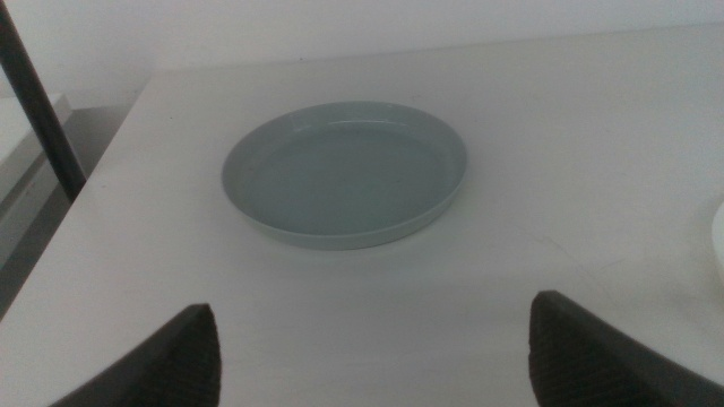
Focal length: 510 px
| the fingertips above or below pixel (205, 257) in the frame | below |
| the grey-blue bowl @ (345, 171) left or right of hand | left |
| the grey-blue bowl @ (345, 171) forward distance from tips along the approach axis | 290 millimeters |
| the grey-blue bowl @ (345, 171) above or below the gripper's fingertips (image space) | above |
